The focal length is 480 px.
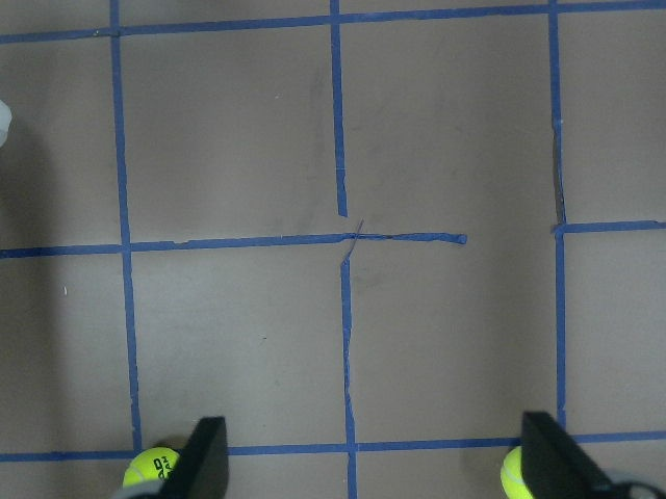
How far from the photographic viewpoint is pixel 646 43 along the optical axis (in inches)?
20.60

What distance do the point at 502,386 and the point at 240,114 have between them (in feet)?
1.39

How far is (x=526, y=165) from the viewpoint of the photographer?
53.3 cm

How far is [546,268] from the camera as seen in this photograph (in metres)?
0.54

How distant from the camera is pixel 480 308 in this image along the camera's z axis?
54.2cm

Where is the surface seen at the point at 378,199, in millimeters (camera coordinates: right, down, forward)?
(49, -58, 538)

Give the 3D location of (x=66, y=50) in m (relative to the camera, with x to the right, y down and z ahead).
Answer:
(-0.298, -0.223, 0.533)

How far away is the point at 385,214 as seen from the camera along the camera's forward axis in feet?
1.77

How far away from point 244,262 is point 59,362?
24.2cm

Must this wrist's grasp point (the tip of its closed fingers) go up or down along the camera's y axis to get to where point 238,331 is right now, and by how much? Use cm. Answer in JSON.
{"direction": "down", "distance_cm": 3.3}

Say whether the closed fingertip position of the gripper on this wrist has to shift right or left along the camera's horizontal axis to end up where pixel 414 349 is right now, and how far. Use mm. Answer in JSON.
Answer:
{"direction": "right", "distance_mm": 78}

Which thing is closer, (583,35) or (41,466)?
(583,35)

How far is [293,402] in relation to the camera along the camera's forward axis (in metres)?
0.55

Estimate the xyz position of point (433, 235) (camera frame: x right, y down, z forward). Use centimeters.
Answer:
(11.0, -1.8, 53.9)

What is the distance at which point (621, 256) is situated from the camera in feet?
1.76

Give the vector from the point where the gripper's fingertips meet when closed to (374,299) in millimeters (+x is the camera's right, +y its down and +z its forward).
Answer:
(32, -3, 383)

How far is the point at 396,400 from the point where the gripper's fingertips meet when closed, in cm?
40.9

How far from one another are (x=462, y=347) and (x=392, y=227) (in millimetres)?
158

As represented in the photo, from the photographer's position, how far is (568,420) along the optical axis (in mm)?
547

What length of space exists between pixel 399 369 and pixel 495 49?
370mm

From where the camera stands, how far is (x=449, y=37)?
1.728ft

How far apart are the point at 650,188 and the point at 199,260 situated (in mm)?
509

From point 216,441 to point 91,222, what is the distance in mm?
482
